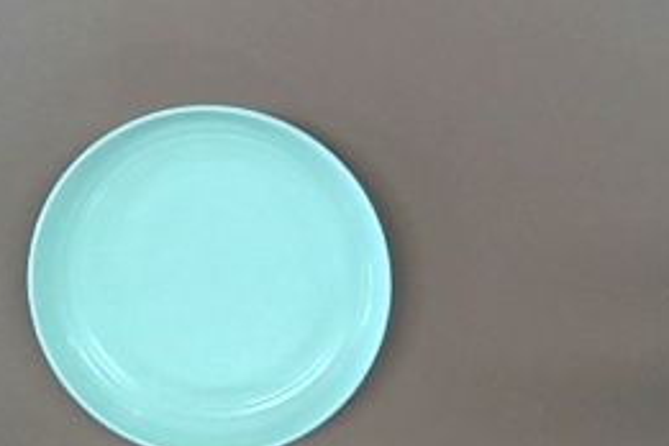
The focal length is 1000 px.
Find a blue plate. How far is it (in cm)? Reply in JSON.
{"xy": [206, 260], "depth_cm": 56.1}
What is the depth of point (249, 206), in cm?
55.5
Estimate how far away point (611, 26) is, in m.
0.541
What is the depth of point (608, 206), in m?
0.556
